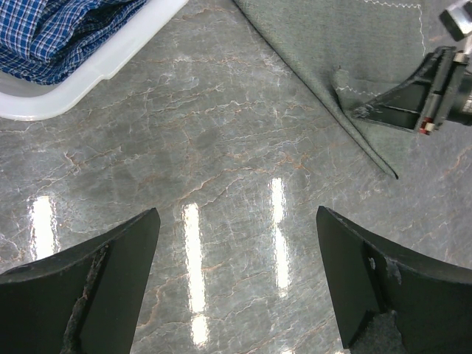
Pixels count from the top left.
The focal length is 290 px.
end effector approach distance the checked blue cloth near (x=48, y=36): 123 millimeters
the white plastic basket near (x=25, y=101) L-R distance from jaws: Left by 128 millimeters
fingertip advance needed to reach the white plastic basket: 65 millimeters
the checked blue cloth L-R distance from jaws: Left by 132 millimeters
